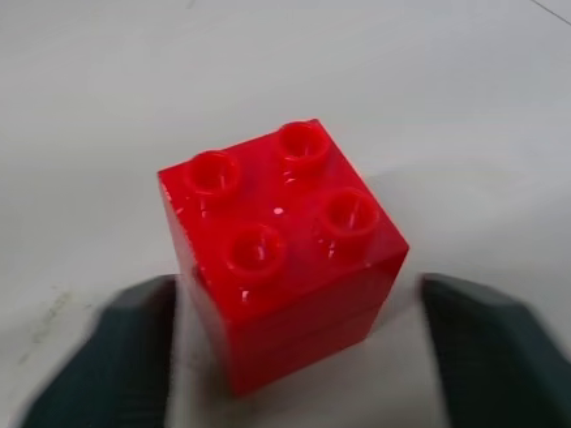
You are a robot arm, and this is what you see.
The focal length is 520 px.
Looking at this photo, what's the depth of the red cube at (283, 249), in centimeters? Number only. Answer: 7.8
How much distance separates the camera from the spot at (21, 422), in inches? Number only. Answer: 2.4
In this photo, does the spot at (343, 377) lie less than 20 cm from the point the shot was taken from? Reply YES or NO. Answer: YES
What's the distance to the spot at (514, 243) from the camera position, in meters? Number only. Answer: 0.122
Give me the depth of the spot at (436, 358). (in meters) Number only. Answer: 0.098
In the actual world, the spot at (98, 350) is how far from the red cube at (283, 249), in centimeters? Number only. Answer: 3.1
